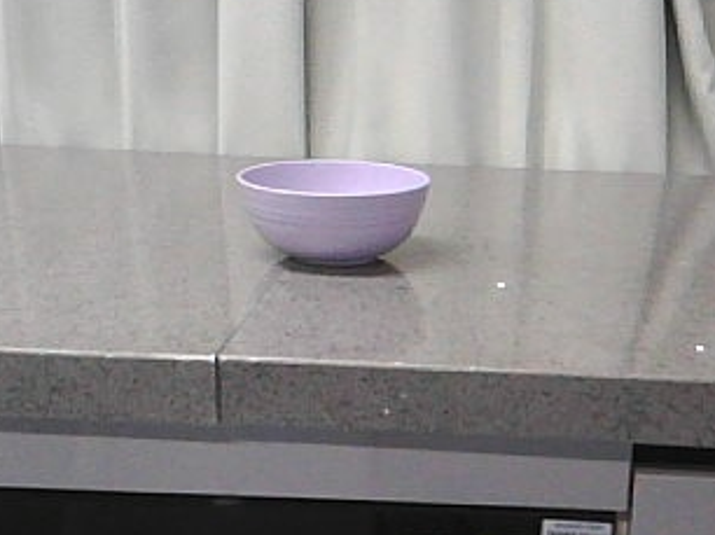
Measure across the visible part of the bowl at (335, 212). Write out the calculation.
Real size ≈ 11.5 cm
Opposite edges: (248, 212), (419, 212)
Apparent size = 419 - 248 = 171 px
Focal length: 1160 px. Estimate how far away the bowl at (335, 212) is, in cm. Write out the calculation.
Depth = focal length * real size / apparent size = 1160 * 11.5 / 171 = 78.0 cm
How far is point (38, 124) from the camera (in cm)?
123.6
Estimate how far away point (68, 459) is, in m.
0.65
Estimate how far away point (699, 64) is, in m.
1.19
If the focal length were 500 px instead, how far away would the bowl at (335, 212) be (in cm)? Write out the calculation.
Depth = focal length * real size / apparent size = 500 * 11.5 / 171 = 33.6 cm
